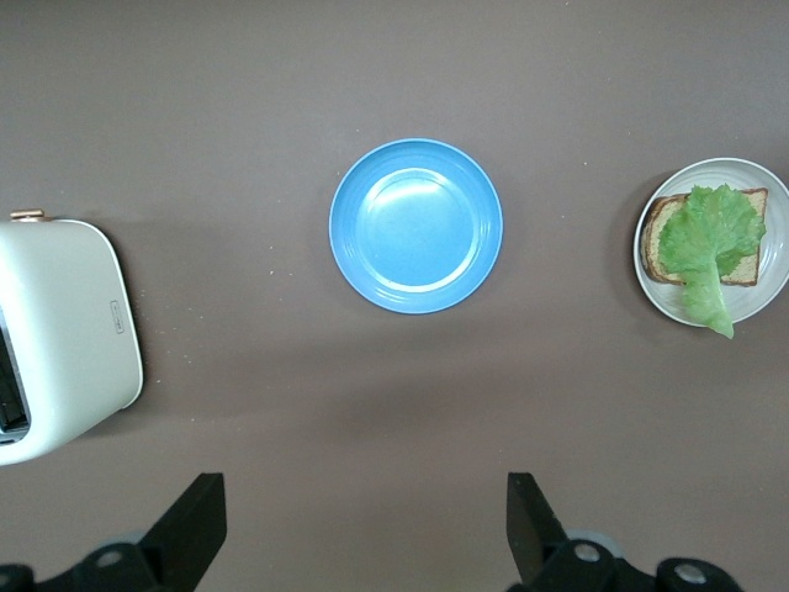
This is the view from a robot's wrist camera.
Lining up the fingers on the toaster seen at <58, 339> means moving them 0.31 m to the left and 0.00 m up.
Depth-wise, along the approach, the toaster seen at <58, 339> lies in front of the fingers by 0.28 m.
